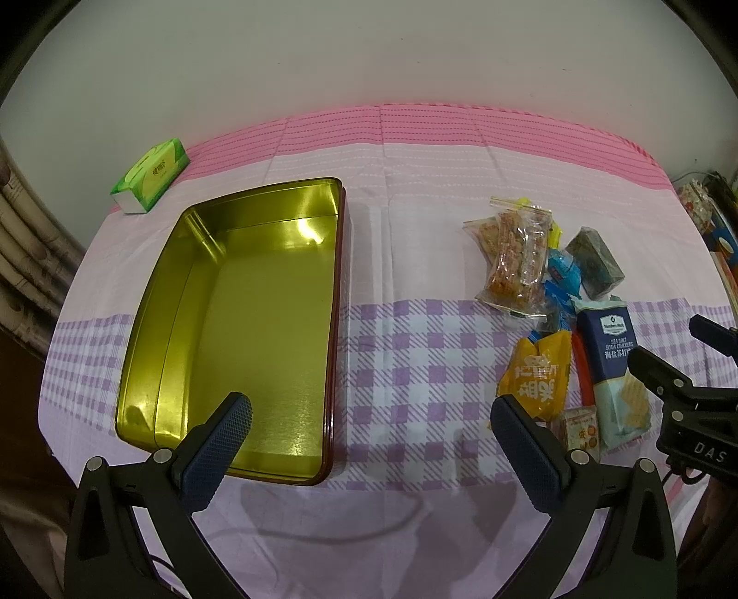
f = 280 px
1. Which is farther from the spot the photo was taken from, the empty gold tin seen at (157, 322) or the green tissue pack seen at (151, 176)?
the green tissue pack
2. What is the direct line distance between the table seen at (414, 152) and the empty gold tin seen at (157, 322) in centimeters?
34.7 cm
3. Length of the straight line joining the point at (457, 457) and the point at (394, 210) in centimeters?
22.5 cm
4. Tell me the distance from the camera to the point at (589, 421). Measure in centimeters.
13.9 cm
